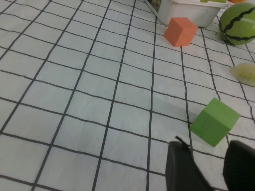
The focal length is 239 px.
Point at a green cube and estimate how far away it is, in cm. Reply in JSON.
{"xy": [214, 128], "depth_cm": 26.2}
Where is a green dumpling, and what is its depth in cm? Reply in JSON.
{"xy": [249, 75], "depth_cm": 38.2}
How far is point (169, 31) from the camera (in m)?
0.422
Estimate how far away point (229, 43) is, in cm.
48.8
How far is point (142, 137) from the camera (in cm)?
26.1
